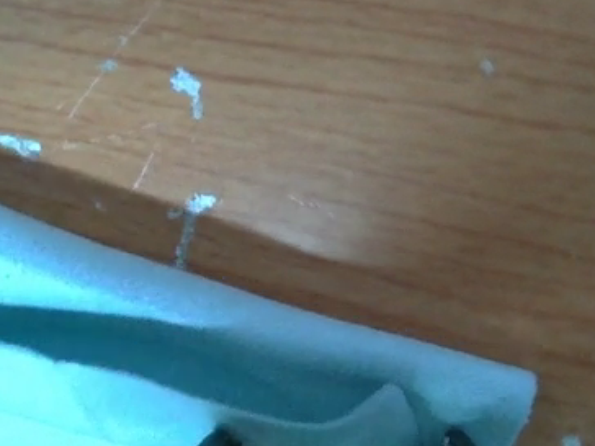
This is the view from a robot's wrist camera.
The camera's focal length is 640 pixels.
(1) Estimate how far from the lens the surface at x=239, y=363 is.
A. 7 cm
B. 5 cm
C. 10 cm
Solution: C
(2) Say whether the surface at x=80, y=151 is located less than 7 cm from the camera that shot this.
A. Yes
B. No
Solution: B
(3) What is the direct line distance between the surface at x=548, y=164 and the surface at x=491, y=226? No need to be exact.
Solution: 1 cm
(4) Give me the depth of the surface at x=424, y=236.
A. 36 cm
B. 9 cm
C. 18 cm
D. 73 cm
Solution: B
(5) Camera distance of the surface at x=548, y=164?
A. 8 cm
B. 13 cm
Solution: A
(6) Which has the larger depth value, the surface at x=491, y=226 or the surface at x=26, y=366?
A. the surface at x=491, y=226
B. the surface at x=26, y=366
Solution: B
